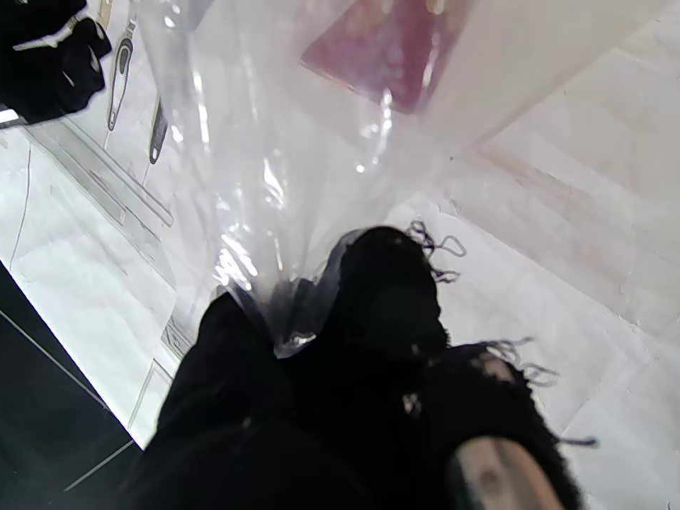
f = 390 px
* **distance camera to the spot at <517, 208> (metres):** 0.386
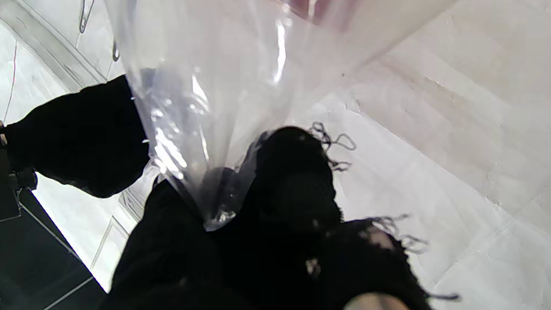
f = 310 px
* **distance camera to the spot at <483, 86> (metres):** 0.360
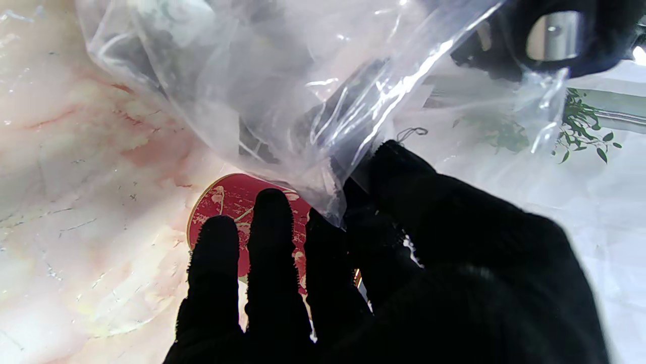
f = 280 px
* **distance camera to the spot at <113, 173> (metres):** 0.200
